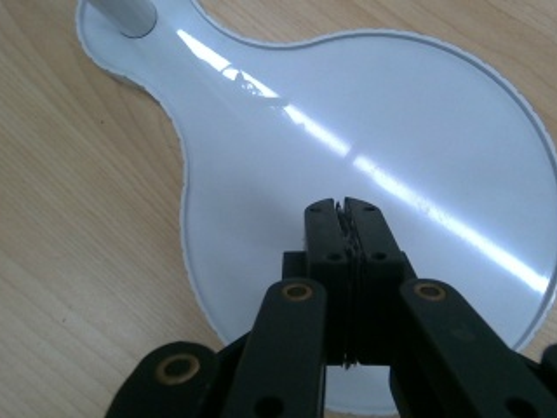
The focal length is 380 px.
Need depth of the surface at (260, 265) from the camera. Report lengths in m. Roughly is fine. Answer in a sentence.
From the viewpoint of this photo, the surface at (260, 265) is 0.17 meters away.
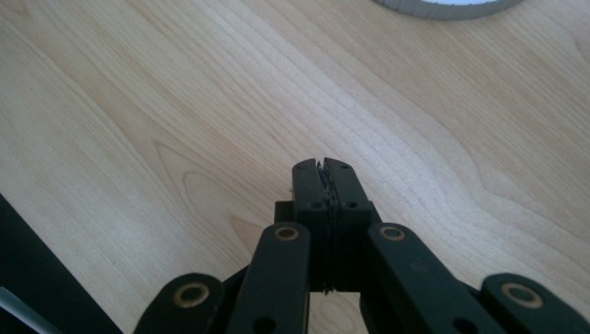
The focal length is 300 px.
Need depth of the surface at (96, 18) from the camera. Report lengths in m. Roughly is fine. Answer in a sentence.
From the viewpoint of this photo, the surface at (96, 18) is 0.21 meters away.
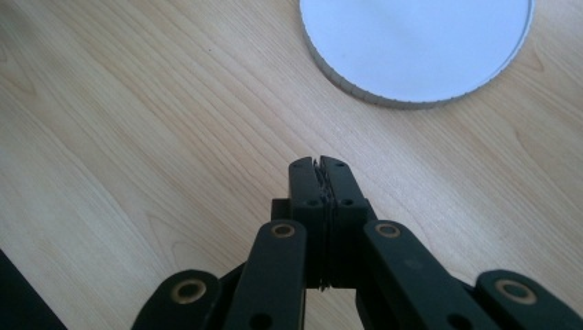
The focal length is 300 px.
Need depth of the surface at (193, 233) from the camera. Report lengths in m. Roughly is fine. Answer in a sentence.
From the viewpoint of this photo, the surface at (193, 233) is 0.22 meters away.
